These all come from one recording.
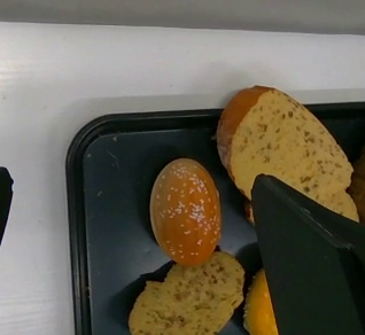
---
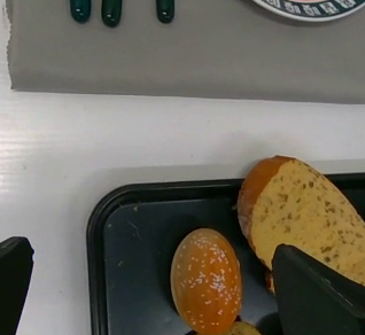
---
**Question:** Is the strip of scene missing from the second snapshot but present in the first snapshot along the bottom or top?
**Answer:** bottom

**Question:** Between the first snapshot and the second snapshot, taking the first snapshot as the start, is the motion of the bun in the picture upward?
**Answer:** no

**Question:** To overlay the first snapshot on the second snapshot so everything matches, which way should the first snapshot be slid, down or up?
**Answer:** down

